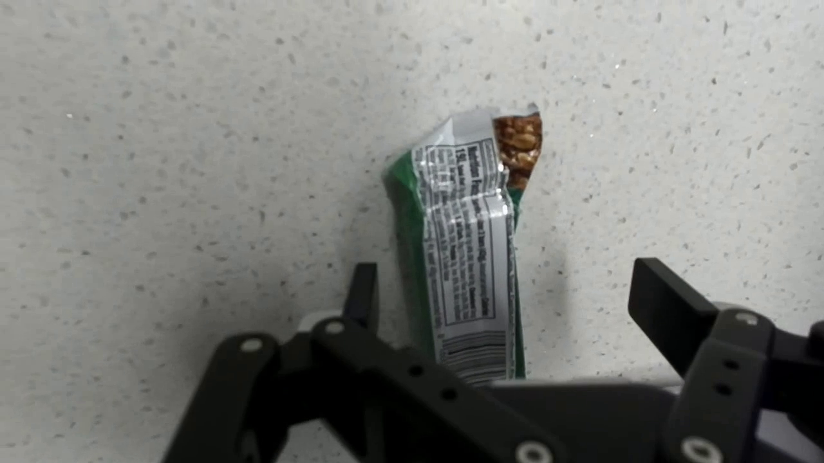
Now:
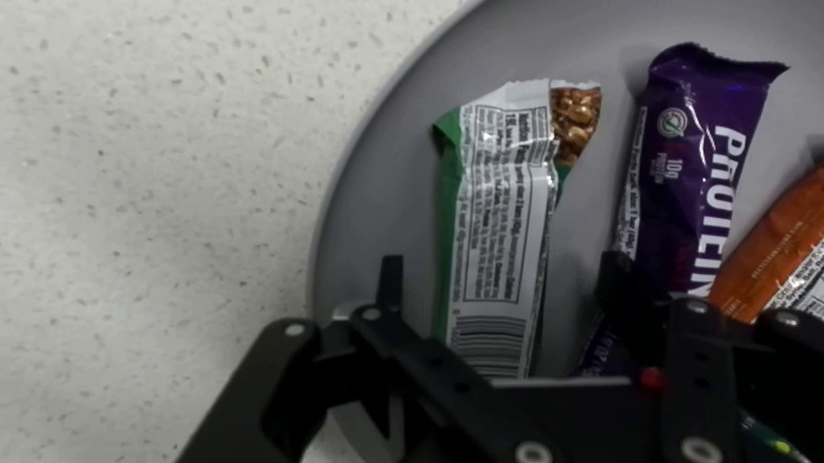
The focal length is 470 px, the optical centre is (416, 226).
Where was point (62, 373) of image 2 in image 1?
out of view
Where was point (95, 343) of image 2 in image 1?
out of view
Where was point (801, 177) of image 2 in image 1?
out of view
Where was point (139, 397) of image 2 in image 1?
out of view
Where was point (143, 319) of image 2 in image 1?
out of view
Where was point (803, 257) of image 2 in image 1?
out of view
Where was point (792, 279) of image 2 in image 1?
out of view
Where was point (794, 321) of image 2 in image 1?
on the gripper
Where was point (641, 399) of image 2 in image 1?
on the gripper
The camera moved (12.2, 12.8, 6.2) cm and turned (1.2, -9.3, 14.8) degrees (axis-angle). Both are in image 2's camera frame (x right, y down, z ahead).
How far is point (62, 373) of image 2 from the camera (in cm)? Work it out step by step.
Same point in image 1: out of view, so can't triangulate
Depth ≈ 18.5 cm
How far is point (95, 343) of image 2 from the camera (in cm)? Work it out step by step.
Same point in image 1: out of view, so can't triangulate
Depth ≈ 18.2 cm
